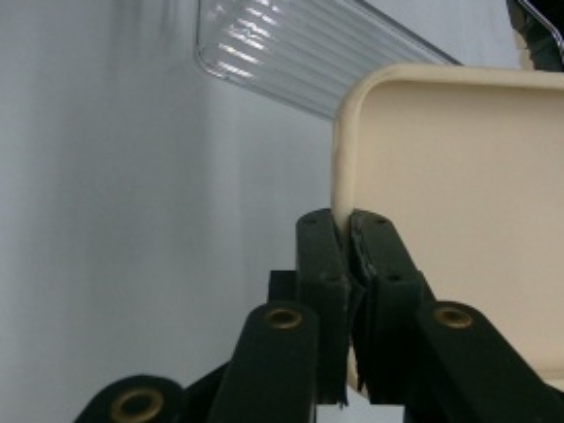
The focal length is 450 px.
the spot at pixel (x=104, y=190) z distance from camera	16.6 centimetres
the spot at pixel (x=147, y=300) distance from lens	16.4 centimetres
distance from camera to the spot at pixel (x=13, y=75)	15.9 centimetres
the spot at pixel (x=120, y=75) z distance from camera	18.3 centimetres
